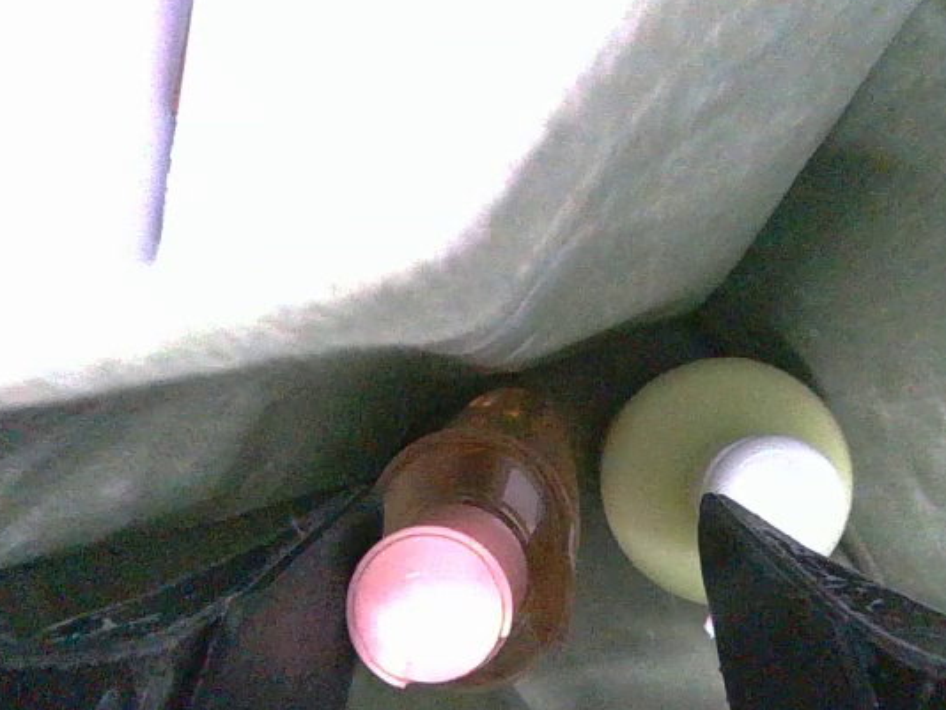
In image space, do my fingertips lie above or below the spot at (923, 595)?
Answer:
In the image, the fingertips are above the spot at (923, 595).
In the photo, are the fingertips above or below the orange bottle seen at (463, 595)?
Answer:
The fingertips appear above the orange bottle seen at (463, 595) in the photo.
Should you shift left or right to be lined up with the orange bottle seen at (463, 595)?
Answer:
Hmm, left.
